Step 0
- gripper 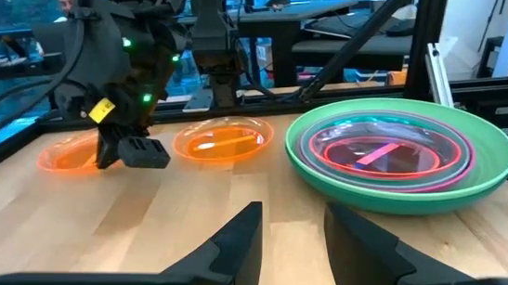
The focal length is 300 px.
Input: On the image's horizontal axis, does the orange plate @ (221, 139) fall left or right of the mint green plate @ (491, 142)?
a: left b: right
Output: a
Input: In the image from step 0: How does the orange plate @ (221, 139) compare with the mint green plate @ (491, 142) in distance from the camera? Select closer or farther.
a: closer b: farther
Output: b
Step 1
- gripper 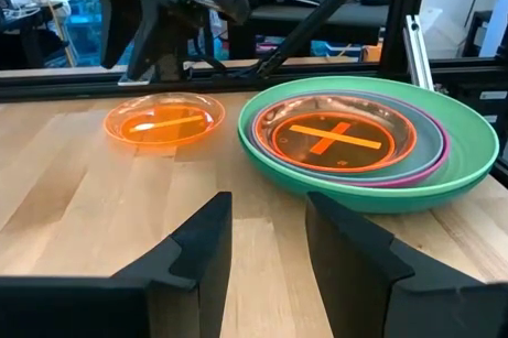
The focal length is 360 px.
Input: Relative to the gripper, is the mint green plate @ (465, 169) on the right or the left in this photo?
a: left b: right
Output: b
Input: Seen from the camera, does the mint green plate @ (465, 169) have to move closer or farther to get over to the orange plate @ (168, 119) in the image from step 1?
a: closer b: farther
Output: b
